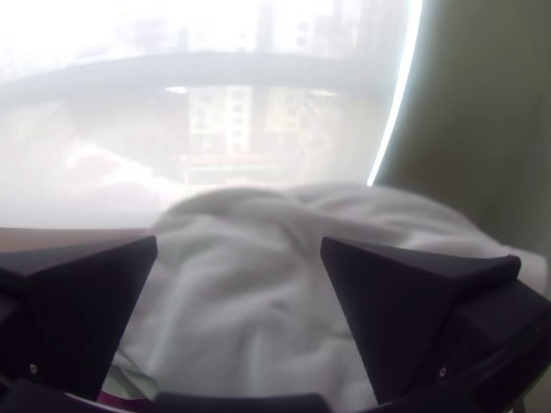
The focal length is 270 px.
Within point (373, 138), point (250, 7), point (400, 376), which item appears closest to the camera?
point (400, 376)

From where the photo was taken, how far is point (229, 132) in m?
0.504

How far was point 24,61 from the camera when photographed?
0.279 metres

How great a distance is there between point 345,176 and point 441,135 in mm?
262

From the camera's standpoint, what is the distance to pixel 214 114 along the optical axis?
1.545 feet

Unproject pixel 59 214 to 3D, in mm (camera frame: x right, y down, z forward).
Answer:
(-560, 39, 536)

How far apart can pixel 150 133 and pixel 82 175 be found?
20.7cm

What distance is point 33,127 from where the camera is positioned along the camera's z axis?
0.380 metres

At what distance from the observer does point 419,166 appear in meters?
0.544

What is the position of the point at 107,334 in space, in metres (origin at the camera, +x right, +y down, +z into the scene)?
(-0.049, 0.041, 0.063)

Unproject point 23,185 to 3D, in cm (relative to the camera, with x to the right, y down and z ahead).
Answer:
(-63.1, -3.0, 45.1)

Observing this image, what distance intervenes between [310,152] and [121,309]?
54.4cm

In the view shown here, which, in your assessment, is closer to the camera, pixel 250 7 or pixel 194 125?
pixel 250 7

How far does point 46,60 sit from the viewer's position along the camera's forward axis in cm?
30.1

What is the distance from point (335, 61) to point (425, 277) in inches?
19.55

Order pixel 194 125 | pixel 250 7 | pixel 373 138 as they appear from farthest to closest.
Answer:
1. pixel 373 138
2. pixel 194 125
3. pixel 250 7

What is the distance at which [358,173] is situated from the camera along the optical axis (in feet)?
2.155

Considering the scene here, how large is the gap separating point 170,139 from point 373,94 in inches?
17.22

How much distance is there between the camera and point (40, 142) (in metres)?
0.406

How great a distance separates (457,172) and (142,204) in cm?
70.2

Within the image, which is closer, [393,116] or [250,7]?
[250,7]

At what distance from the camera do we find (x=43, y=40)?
10.63 inches

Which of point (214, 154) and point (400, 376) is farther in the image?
point (214, 154)
